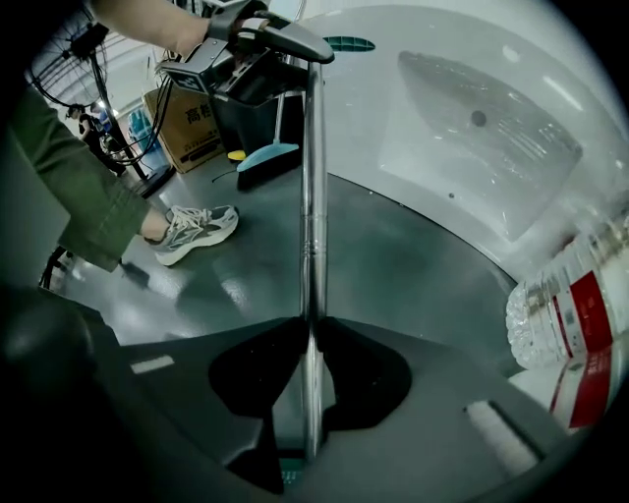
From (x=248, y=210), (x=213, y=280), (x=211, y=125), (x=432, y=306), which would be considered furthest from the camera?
(x=211, y=125)

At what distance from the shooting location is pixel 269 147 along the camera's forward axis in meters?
0.440

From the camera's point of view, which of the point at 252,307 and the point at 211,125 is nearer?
the point at 252,307

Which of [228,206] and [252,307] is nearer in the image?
[252,307]

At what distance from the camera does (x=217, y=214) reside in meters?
0.325

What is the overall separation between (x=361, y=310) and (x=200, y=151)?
1.075 meters

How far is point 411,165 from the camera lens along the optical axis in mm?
322

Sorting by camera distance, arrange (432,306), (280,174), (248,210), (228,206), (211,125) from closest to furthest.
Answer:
(432,306) < (228,206) < (248,210) < (280,174) < (211,125)

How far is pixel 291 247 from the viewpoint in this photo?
341 mm

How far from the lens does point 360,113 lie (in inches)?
11.87

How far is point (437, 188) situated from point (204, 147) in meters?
1.106

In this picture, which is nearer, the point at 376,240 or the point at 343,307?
the point at 343,307

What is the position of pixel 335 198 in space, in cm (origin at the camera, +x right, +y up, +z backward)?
(6.4, 14.7, -43.7)

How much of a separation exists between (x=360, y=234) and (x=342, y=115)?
0.342m

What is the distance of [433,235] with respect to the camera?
34.8 cm

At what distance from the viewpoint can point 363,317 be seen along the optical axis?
24.7 cm

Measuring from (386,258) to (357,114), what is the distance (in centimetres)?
38.2

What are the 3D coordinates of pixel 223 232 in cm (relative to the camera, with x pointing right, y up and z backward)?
(-22.7, 3.7, -33.5)

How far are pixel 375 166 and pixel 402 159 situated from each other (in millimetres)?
82

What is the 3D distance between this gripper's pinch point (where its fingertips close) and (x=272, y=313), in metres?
0.182

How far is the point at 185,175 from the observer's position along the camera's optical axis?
0.635 metres

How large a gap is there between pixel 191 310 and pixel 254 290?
0.525 feet

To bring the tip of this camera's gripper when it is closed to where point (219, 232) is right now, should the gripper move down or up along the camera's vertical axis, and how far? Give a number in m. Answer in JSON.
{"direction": "up", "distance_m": 0.090}

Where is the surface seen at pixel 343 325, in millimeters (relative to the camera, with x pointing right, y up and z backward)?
(19, -53, -91)

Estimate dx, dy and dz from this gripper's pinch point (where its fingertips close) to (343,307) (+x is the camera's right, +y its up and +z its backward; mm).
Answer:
(60, -58, -154)

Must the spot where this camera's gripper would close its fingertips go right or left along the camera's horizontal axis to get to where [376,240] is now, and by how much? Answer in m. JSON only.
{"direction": "right", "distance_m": 0.158}

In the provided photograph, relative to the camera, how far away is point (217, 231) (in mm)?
326
